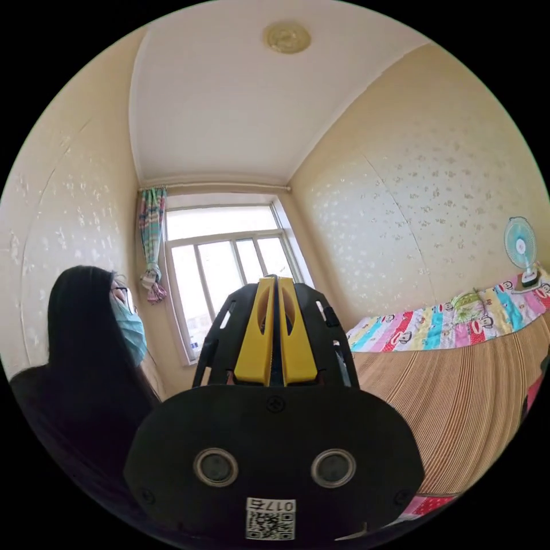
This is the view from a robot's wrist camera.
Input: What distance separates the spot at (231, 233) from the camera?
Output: 216 cm.
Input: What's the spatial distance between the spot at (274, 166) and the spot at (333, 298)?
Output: 223 cm.
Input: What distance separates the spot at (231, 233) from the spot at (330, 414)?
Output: 232 cm.
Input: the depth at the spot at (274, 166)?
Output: 217 cm.
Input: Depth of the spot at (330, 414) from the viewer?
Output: 4 cm.
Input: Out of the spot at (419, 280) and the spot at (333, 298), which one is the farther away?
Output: The spot at (333, 298).
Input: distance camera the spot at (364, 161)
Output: 137 cm.
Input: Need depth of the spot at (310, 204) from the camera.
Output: 229 cm.
